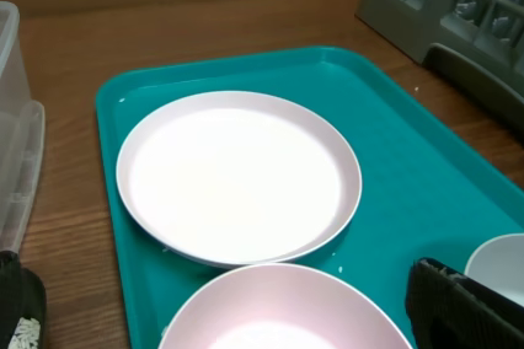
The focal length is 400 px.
How far do the fingertips need to slide left or right to match up with the white plate at x=239, y=176? Roughly is fine.
Answer:
2 cm right
How far do the fingertips need to slide left or right to match up with the grey dish rack at x=488, y=4?
[a] 27 cm left
[b] 27 cm right
Answer:
b
How far do the fingertips need to slide left or right to match up with the white bowl at x=274, y=307?
[a] 3 cm right
[b] 3 cm left
Answer:
a
Compute the depth of the white plate at x=239, y=176 in camera coordinates.
[a] 32 cm
[b] 16 cm
Answer:
a
